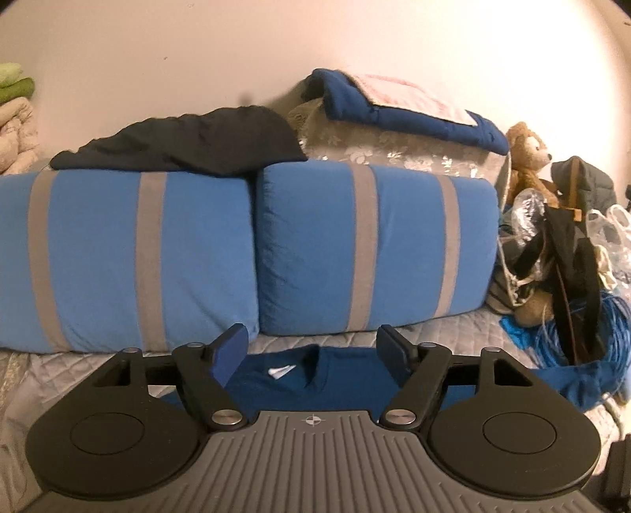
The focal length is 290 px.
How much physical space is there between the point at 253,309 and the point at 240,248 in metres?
0.103

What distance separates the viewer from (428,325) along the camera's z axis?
58.3 centimetres

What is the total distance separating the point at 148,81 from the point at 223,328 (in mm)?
594

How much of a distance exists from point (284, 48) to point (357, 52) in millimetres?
188

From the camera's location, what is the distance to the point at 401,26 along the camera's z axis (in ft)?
1.902

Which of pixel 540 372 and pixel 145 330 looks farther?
pixel 540 372

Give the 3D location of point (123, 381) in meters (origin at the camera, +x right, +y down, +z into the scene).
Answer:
(-0.064, 0.039, 0.078)

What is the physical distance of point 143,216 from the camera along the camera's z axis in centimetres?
37.5

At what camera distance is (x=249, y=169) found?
1.476ft

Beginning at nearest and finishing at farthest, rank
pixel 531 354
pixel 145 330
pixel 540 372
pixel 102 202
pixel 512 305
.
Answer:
pixel 102 202, pixel 145 330, pixel 540 372, pixel 531 354, pixel 512 305

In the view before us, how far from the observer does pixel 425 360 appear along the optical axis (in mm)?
87

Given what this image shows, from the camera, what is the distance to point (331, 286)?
0.496 metres

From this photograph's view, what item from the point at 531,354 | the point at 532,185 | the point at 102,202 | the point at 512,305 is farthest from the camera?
the point at 532,185

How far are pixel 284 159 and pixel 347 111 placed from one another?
0.479ft

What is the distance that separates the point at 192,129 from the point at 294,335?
1.378 ft

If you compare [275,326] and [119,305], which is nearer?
[119,305]

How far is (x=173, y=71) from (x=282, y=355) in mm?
666

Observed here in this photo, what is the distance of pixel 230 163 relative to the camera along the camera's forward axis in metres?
0.440

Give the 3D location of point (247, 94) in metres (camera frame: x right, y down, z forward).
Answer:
(-0.156, -0.408, 0.607)

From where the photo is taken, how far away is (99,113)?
0.503 m

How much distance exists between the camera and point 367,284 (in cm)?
51.4

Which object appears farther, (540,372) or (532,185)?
(532,185)

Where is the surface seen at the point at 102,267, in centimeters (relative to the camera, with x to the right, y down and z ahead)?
(-31.1, 0.5, 35.2)
